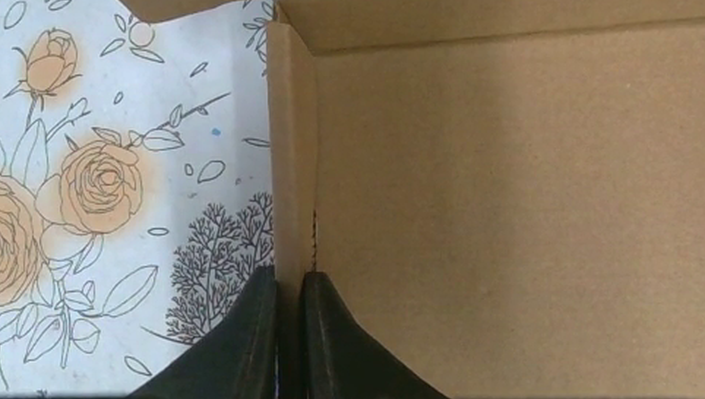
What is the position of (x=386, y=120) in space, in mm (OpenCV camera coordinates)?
(8, -19, 155)

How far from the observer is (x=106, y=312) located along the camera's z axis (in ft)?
0.556

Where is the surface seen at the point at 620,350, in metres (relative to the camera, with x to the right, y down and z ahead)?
(0.060, 0.034, 0.145)

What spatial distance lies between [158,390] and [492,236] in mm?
94

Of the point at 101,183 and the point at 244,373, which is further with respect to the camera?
the point at 101,183

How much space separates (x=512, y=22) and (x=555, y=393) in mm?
85

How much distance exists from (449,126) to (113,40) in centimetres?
9.7

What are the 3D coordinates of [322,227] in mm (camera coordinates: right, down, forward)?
(-8, 7, 157)

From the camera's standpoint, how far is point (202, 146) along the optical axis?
16.7 cm

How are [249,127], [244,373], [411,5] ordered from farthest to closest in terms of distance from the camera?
[249,127]
[411,5]
[244,373]

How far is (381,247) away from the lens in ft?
0.507

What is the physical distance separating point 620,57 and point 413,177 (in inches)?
2.11

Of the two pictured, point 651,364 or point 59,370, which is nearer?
point 651,364

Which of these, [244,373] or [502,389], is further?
[502,389]

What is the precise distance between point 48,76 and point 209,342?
11.7 cm

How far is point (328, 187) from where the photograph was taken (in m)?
0.157

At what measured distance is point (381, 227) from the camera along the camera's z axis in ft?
0.507

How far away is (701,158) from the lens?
14.4 centimetres

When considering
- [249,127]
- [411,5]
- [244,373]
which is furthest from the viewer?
[249,127]

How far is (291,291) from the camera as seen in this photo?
132 mm

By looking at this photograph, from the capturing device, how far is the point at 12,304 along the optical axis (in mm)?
174

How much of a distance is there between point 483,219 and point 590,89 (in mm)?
38

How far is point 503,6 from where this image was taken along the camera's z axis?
0.450ft
